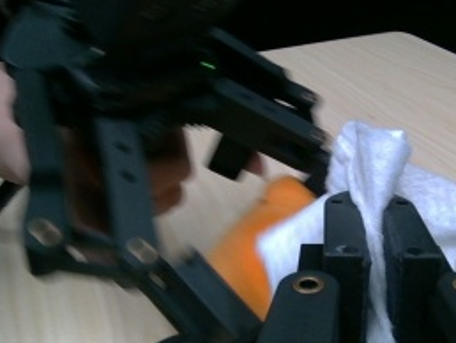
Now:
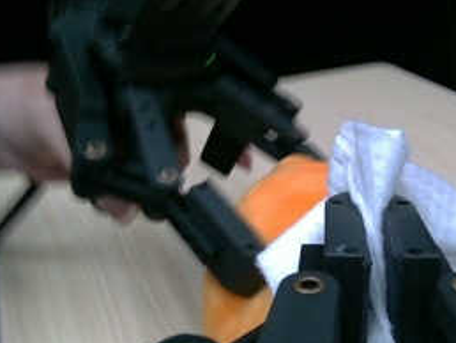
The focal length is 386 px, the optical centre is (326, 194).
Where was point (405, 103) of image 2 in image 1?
[424, 74]
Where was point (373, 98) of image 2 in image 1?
[390, 68]
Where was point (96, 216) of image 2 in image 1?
hidden
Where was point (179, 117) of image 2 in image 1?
moved
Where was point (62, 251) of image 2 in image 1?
hidden
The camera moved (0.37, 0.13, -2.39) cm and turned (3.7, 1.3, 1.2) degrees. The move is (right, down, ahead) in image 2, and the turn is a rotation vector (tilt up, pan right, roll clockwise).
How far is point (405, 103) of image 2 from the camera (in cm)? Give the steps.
In image 1: (424, 74)
Lens distortion: small
Without the rotation = (424, 74) rotated by (-3.7, -1.3, -1.2) degrees = (411, 100)
Disparity in x = 411 - 405 = 6 px, too small to triangulate
Depth by eye: about 57.5 cm
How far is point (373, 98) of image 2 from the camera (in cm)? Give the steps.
In image 1: (390, 68)
Lens distortion: small
Without the rotation = (390, 68) rotated by (-3.7, -1.3, -1.2) degrees = (378, 94)
Disparity in x = 378 - 373 = 5 px, too small to triangulate
Depth by eye: about 58.5 cm
